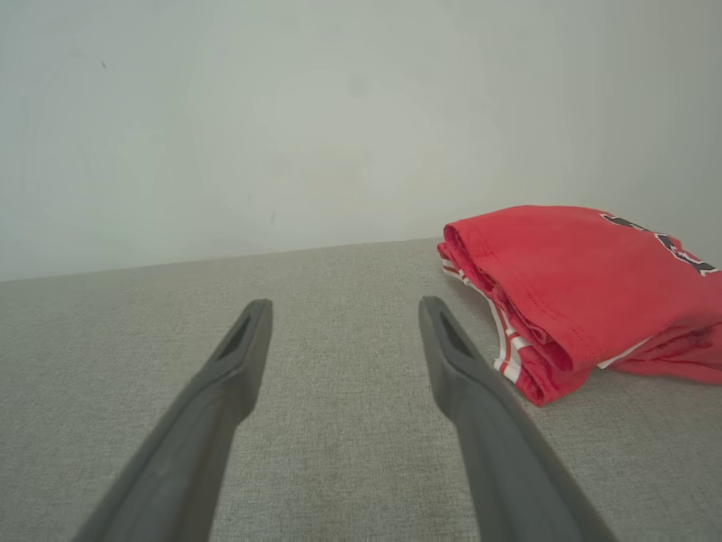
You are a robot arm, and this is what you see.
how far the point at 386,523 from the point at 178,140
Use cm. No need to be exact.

58

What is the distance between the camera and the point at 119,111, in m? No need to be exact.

0.54

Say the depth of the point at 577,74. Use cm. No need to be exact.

53

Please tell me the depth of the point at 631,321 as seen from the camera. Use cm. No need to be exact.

22

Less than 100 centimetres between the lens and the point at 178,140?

yes

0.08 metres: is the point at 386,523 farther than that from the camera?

yes

